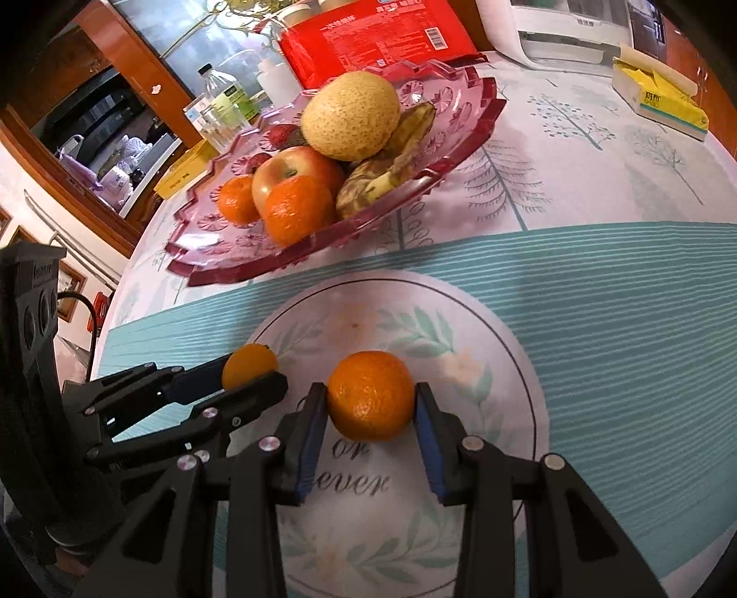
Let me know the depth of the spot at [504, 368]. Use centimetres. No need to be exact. 12 cm
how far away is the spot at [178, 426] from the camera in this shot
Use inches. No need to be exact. 4 in
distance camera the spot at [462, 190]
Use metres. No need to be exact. 0.18 m
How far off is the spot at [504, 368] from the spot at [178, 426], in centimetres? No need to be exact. 15 cm
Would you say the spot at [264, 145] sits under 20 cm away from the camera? No
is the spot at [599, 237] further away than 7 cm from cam Yes
